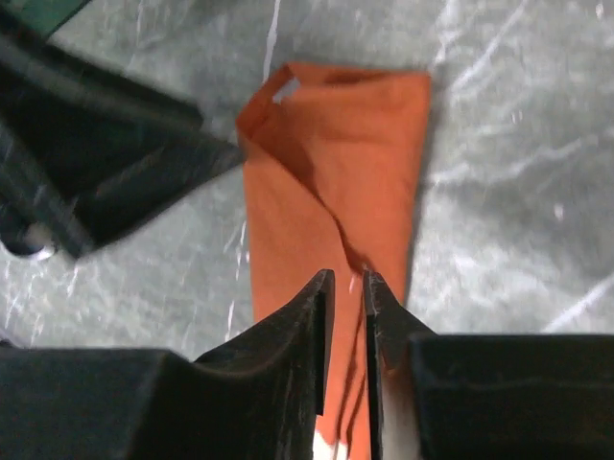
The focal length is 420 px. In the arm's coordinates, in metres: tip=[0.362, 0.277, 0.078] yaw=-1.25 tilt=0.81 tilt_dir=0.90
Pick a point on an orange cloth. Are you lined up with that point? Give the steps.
Orange cloth: pixel (331, 141)
Spot straight below the gripper: (420, 241)
Offset right in the picture ~ -0.043 m
Offset up in the picture ~ 0.048 m
Picture right, in the arm's axes = (cos(yaw), sin(yaw)) = (cos(-1.25), sin(-1.25)) = (0.315, -0.949)
Picture up, in the arm's axes = (-sin(yaw), cos(yaw)) = (0.949, 0.315)
Move = offset right * picture right + offset up * picture up = -0.043 * (0.315, -0.949) + 0.048 * (0.949, 0.315) = (0.032, 0.056) m
New position = tip + move = (0.362, 0.277) + (0.032, 0.056) = (0.394, 0.333) m
Distance to move = sqrt(0.032**2 + 0.056**2) = 0.064 m
Lined up (within 0.02 m)? 0.064 >= 0.02, so no
